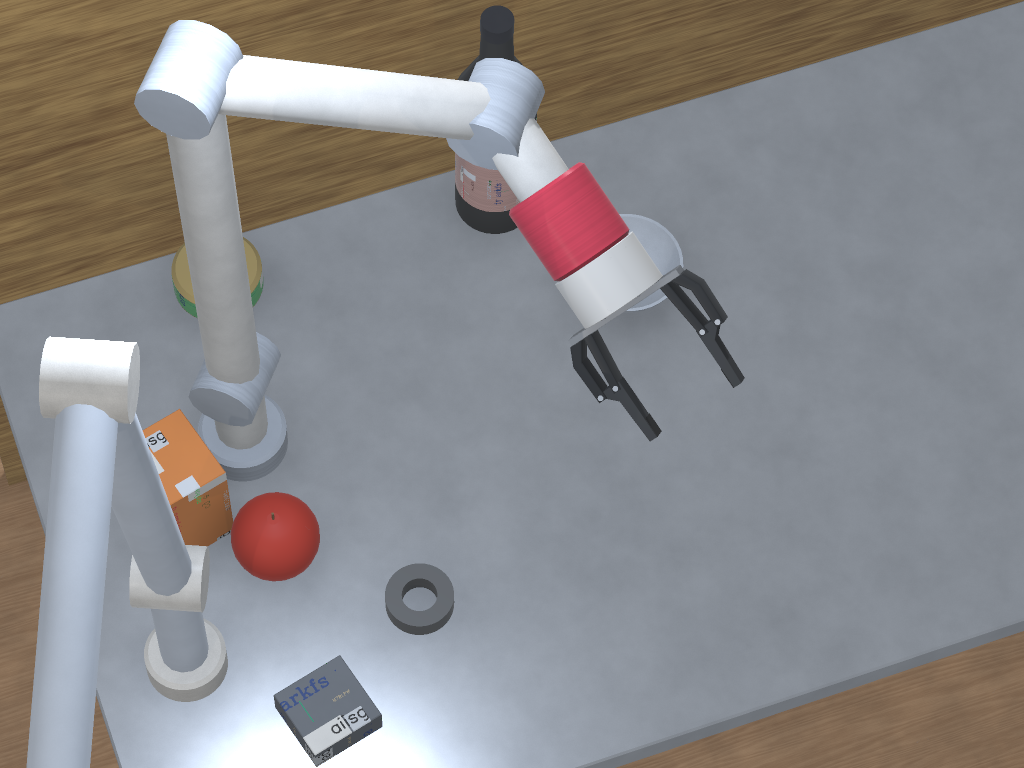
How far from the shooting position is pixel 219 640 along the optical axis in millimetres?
2719

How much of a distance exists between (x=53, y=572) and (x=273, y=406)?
0.78 meters

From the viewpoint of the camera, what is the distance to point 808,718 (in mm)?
3551

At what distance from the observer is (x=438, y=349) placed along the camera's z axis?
2902mm

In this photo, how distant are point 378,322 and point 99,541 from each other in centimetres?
87.4

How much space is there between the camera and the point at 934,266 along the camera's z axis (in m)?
2.95

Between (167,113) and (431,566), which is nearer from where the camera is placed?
(167,113)

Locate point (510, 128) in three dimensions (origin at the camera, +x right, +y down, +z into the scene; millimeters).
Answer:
(-1, -203, 2452)

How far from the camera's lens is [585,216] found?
2457 millimetres

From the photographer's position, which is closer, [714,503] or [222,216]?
[222,216]

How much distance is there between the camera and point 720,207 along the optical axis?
2.98m

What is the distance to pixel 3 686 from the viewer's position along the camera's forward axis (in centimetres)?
355.7

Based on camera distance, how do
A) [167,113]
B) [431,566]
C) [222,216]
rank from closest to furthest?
[167,113]
[222,216]
[431,566]

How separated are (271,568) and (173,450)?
0.448ft

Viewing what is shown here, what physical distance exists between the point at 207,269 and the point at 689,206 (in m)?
0.62

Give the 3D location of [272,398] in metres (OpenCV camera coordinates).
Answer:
(-0.223, 0.013, 2.875)

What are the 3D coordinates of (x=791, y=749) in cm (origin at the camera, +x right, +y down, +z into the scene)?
(32.0, 41.8, 353.2)

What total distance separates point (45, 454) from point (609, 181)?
0.60 m

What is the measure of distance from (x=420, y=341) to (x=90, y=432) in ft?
2.83

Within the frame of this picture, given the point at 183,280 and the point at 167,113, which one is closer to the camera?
the point at 167,113

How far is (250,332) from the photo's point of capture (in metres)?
2.65

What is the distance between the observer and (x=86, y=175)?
317.6cm

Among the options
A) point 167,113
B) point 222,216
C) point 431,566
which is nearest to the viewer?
point 167,113
